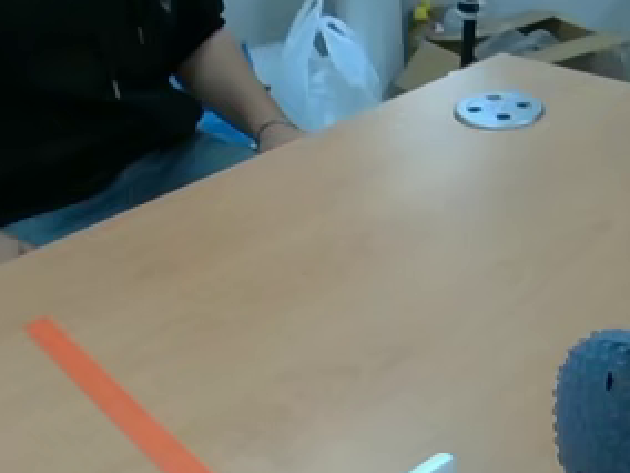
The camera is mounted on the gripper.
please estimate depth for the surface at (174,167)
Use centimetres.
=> 106.7 centimetres.
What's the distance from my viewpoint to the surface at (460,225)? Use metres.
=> 0.662 metres.
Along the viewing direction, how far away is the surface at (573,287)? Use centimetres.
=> 58.6 centimetres.
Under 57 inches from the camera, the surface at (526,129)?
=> Yes.
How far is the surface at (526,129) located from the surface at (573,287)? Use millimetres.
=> 240 millimetres.
